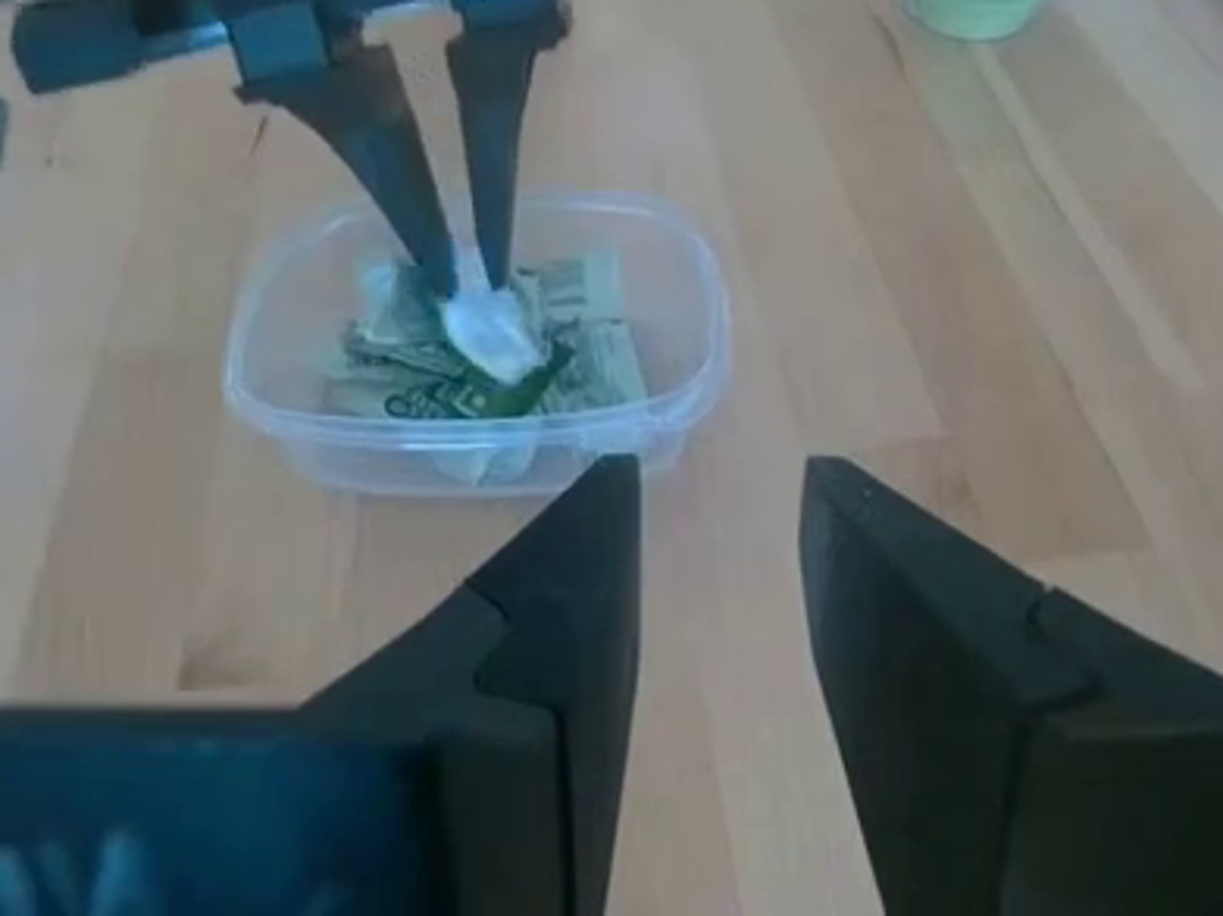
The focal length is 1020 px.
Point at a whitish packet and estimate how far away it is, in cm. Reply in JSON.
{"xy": [473, 339], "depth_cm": 30.4}
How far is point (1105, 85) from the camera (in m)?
0.451
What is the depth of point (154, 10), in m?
0.242
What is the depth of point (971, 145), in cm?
42.3
